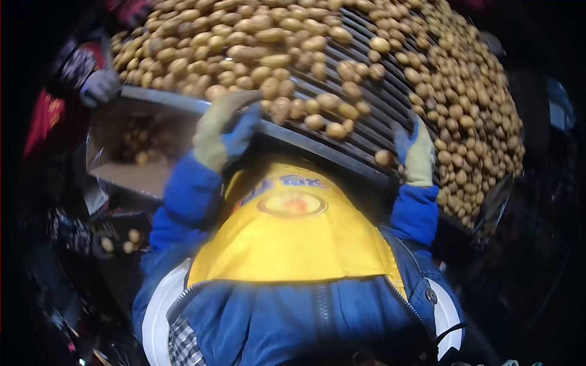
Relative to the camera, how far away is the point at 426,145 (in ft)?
1.023

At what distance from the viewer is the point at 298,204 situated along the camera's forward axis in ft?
0.731

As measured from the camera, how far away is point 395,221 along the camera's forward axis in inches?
14.35

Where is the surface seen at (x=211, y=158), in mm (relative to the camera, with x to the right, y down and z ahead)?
(-138, -66, 246)

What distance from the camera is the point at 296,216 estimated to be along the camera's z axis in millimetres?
191

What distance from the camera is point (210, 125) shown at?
8.65 inches

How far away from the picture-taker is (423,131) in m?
0.316

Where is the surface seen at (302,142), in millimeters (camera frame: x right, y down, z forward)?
(-6, -126, 375)

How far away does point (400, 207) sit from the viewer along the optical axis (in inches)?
13.81

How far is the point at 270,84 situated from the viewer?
0.324 m

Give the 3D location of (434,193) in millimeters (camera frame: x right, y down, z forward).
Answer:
(268, -21, 324)

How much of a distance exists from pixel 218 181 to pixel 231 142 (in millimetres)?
65

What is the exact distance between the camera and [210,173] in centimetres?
25.5
